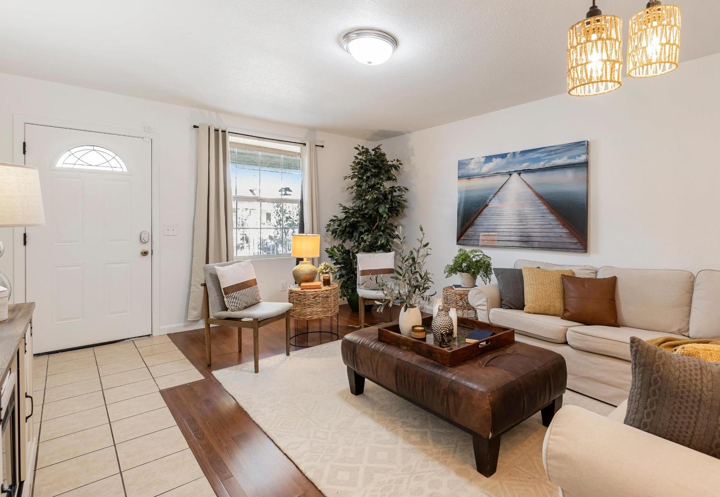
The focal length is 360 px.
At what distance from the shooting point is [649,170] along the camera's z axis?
120 inches

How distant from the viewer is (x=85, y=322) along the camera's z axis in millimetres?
3572

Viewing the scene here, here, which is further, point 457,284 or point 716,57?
point 457,284

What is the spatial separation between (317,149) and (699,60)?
3.98 m

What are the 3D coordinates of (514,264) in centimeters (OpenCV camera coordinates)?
(163, 17, 381)

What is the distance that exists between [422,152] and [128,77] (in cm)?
342

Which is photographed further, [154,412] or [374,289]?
[374,289]

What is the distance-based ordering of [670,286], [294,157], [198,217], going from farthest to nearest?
[294,157] > [198,217] > [670,286]

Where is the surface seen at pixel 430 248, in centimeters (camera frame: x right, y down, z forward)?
(94, -1, 481)

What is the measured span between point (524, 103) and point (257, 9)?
2888 millimetres

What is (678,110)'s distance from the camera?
288cm

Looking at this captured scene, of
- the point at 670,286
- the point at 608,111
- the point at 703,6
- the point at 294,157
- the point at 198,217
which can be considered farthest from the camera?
the point at 294,157

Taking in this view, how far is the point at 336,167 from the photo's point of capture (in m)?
5.35

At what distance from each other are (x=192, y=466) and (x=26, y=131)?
3.35 meters

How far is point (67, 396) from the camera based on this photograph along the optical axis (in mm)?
2561

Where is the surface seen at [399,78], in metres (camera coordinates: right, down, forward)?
(0.35, -1.51, 3.21)

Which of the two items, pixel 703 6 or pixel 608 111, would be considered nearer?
pixel 703 6

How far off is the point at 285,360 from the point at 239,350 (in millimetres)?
552

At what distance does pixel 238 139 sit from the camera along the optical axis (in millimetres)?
4461

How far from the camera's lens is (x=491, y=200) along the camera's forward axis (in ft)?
13.6

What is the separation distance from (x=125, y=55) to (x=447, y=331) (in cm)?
314

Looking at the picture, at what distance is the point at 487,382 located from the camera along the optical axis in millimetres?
1779

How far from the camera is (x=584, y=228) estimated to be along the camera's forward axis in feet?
11.1
